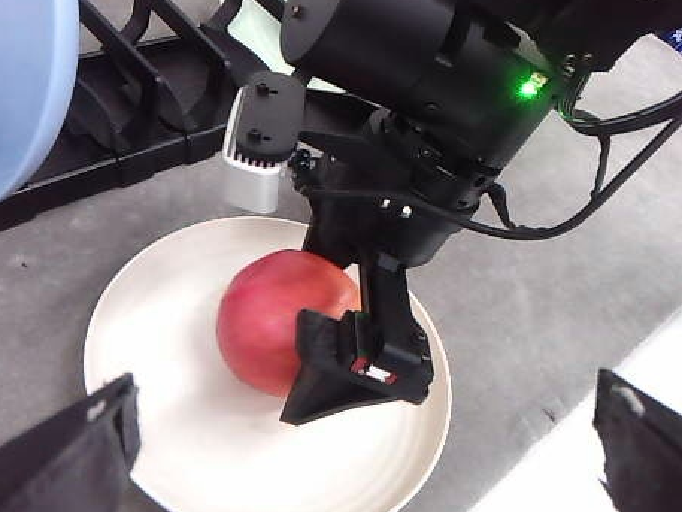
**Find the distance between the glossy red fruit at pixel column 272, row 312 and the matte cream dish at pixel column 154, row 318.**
The 3D distance between the glossy red fruit at pixel column 272, row 312 and the matte cream dish at pixel column 154, row 318 comes to 98 mm.

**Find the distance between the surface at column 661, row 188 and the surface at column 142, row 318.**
The 3D distance between the surface at column 661, row 188 and the surface at column 142, row 318 comes to 518 mm.

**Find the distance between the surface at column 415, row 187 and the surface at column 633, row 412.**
The 3D distance between the surface at column 415, row 187 and the surface at column 633, row 412 comes to 189 mm.

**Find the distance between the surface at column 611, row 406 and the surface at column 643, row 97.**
The 3D distance between the surface at column 611, row 406 and the surface at column 643, row 97 comes to 760 mm.

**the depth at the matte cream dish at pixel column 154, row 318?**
The distance from the camera to the matte cream dish at pixel column 154, row 318 is 393 mm.

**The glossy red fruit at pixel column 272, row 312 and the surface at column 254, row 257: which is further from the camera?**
Between the glossy red fruit at pixel column 272, row 312 and the surface at column 254, row 257, the object deeper in the scene is the surface at column 254, row 257.

